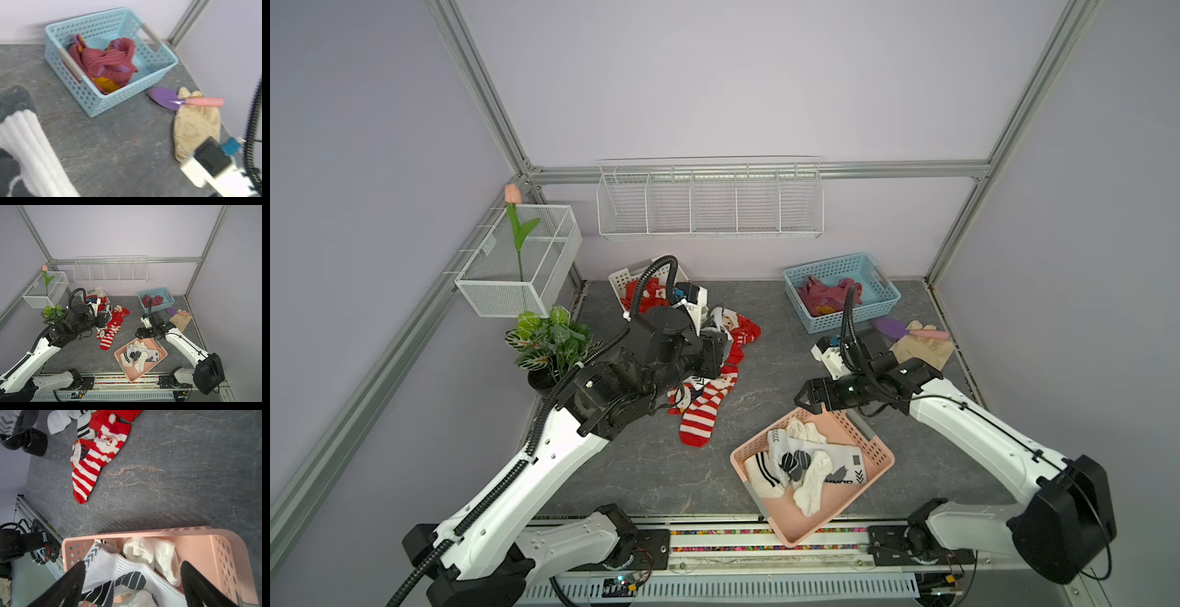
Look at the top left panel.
How far back from the lens is point <185, 142> in millimeters? Just the number.
=> 643
Along the viewing direction, how far away is point <215, 132> in millimeters? Just the number.
=> 722
Would you say point <230, 80> lies more than 400 mm from where the camera is? Yes or no?
=> yes
Checking: how far is point <167, 162> from my camera right now in millimeters? Just the number.
=> 596
which is deeper point <12, 93> or point <120, 58>
=> point <120, 58>
